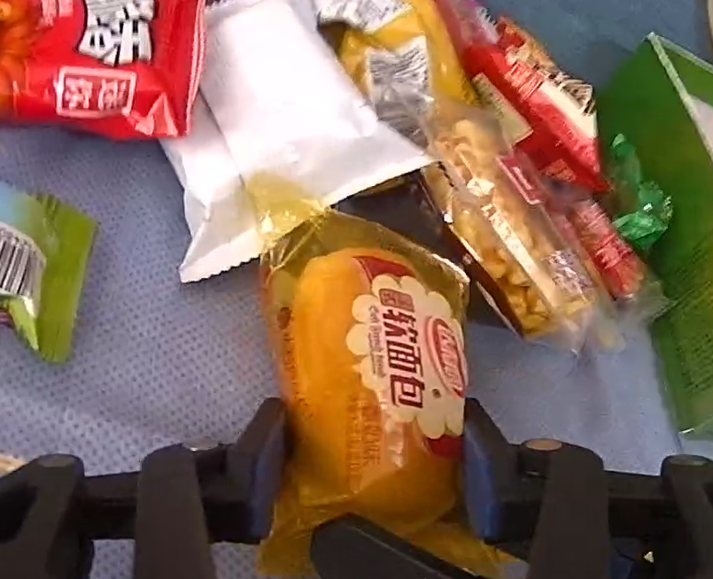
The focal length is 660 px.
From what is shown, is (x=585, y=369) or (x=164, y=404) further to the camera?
(x=585, y=369)

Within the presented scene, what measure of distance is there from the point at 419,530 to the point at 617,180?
204 mm

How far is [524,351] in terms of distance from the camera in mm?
231

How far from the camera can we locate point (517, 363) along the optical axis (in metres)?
0.225

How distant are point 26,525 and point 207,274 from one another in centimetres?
10.7

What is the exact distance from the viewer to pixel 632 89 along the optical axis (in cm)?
32.4

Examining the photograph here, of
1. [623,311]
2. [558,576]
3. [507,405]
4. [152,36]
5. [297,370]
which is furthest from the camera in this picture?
[623,311]

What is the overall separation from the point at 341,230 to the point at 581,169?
0.156 metres

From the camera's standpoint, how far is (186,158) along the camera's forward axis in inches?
7.02

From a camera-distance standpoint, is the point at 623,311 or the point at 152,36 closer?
the point at 152,36

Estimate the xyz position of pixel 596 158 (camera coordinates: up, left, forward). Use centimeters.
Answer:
(5.7, -10.5, 27.3)

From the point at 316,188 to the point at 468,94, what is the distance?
0.102 meters

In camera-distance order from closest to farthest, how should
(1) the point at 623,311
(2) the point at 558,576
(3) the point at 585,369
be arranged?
1. (2) the point at 558,576
2. (3) the point at 585,369
3. (1) the point at 623,311

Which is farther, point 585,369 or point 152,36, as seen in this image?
point 585,369

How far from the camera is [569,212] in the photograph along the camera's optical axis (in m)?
0.263

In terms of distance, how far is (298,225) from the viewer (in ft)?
0.537

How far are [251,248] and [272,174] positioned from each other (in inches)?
0.85

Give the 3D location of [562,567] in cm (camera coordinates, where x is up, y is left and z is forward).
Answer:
(-3.2, -2.3, 6.8)

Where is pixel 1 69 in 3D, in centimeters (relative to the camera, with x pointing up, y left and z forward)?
(6.0, 10.0, 15.8)

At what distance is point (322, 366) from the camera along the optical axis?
137 millimetres

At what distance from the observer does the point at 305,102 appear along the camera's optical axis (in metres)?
0.191

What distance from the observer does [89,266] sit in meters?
0.169
